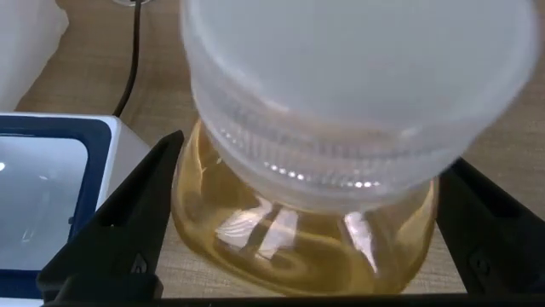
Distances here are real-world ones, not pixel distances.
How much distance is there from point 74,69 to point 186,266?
20.7 cm

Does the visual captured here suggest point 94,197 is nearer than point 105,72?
Yes

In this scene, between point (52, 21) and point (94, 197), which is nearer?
point (94, 197)

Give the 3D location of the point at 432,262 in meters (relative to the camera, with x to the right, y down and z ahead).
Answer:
(0.106, 0.075, 0.185)

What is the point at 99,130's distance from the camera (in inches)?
6.20

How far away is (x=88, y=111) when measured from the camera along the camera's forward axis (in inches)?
9.03

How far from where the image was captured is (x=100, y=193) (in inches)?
5.66

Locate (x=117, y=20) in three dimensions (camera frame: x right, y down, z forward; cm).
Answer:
(-15.9, -13.1, 27.7)

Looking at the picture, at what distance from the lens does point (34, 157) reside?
0.152 meters

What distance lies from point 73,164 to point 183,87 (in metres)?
0.114

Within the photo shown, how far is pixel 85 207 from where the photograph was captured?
140mm

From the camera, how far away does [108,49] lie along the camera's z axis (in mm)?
260

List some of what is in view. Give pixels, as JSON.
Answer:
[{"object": "white cap", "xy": [341, 94]}]

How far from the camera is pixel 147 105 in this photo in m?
0.234

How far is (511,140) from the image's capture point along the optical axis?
0.739 ft

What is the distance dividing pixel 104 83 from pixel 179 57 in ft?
0.229

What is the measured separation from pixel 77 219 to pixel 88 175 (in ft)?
0.077
